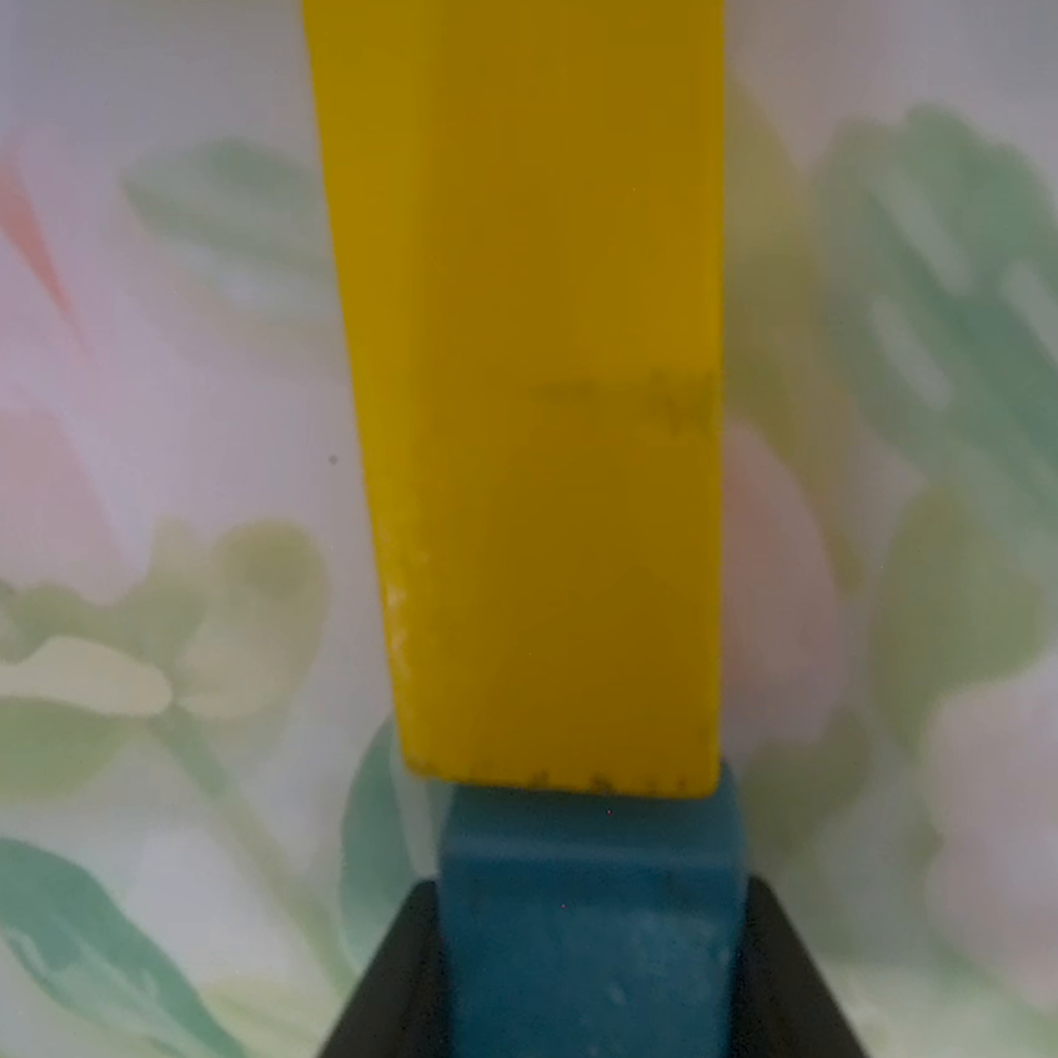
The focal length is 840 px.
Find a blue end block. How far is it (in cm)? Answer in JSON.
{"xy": [587, 887], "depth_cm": 7.6}
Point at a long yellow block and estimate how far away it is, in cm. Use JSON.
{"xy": [578, 424], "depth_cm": 6.7}
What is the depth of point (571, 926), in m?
0.077
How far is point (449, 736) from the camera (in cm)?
7.7
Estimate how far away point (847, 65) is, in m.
0.069
